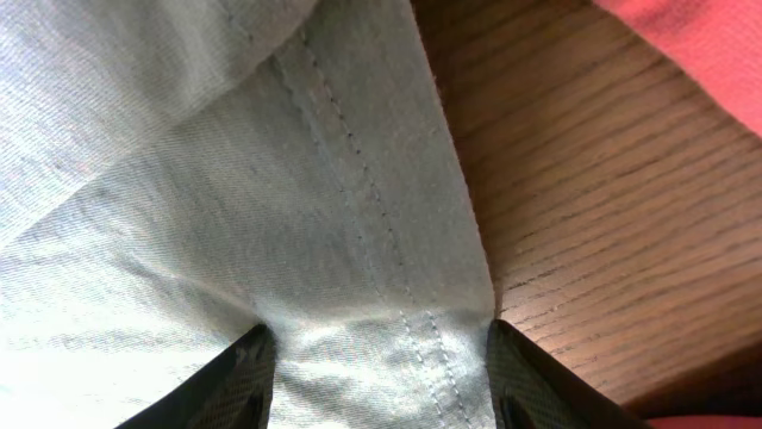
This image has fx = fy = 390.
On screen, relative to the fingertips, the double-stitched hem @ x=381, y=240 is higher.
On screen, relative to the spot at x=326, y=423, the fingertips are higher.
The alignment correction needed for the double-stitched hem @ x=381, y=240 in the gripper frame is 0.0 inches to the right and 1.3 inches up.
